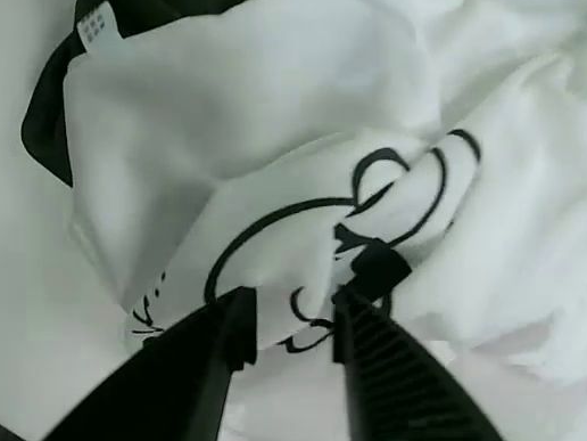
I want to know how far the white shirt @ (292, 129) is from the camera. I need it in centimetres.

14.9 centimetres

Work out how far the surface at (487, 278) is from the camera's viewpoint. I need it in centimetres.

15.9 centimetres

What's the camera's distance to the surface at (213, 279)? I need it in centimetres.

14.2 centimetres

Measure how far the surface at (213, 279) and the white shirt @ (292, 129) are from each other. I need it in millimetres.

49 millimetres

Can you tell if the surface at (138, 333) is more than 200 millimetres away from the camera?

No

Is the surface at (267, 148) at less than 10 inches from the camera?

Yes

